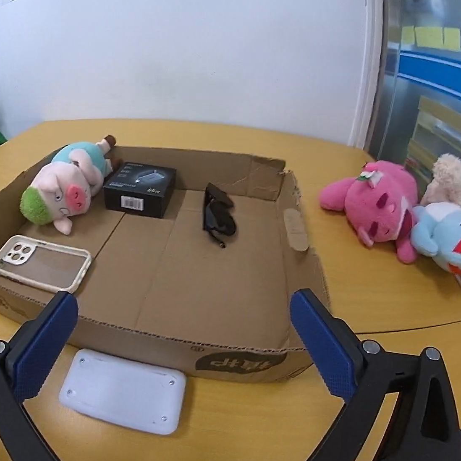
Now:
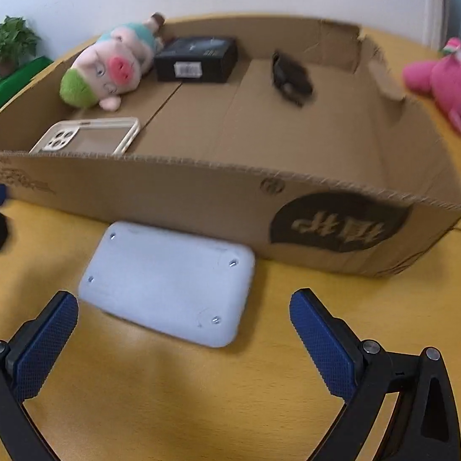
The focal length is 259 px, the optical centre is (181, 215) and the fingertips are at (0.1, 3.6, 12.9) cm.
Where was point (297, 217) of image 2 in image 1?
[213, 360]
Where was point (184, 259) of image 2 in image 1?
[137, 380]
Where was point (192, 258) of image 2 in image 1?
[142, 380]
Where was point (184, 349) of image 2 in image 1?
[142, 436]
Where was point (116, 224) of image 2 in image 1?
[83, 351]
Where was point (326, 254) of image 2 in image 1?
[235, 374]
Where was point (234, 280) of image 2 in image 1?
[173, 393]
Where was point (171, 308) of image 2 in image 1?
[131, 412]
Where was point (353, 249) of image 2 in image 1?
[253, 371]
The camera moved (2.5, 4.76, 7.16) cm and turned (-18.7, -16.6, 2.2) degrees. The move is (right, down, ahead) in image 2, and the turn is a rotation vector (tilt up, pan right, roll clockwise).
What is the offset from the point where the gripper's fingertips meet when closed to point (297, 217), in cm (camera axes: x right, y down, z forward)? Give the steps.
Same point in image 1: (213, 360)
Lens distortion: too large to triangulate
Estimated depth ≈ 11.3 cm
Right of the camera ≈ 5.4 cm
Down from the camera ≈ 0.1 cm
From the fingertips = (right, down, depth) − fingertips = (5.4, 0.1, 11.3) − (0.1, 3.6, 12.9) = (5.3, -3.5, -1.6) cm
Between the fingers? no
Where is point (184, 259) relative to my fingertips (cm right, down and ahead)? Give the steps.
Same point in image 1: (137, 380)
Lens distortion: too large to triangulate
Estimated depth ≈ 15.4 cm
Right of the camera = (x − centre x) × depth / focal length = (184 − 181) × 15.4 / 259 = 0.2 cm
Down from the camera = (y − centre y) × depth / focal length = (259 − 215) × 15.4 / 259 = 2.6 cm
From the fingertips = (right, down, depth) − fingertips = (0.2, 2.6, 15.4) − (0.1, 3.6, 12.9) = (0.1, -1.0, 2.5) cm
Between the fingers? no
